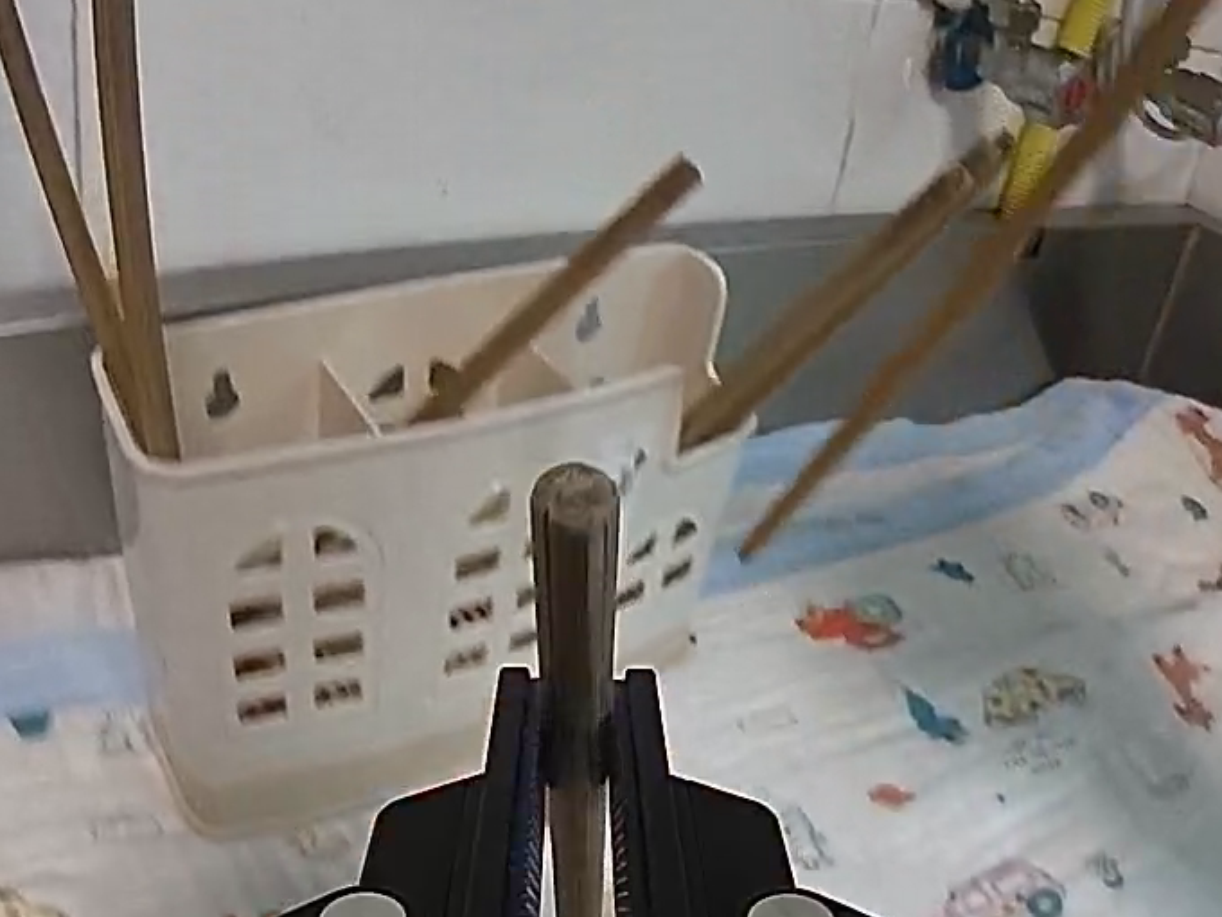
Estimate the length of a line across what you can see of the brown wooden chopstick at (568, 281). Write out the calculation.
True size ≈ 8.9 cm
Edges: (420, 423), (692, 165)
Size in pixels = √((692 - 420)² + (423 - 165)²) = 375 px
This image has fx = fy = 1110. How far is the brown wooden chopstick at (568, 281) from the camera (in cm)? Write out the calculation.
Distance = focal length · true size / size in pixels = 1110 · 8.9 / 375 = 26.3 cm
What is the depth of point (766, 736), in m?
0.38
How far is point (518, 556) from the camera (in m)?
0.31
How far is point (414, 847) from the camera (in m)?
0.09
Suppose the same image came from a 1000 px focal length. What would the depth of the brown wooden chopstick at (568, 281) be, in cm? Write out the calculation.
Distance = focal length · true size / size in pixels = 1000 · 8.9 / 375 = 23.7 cm
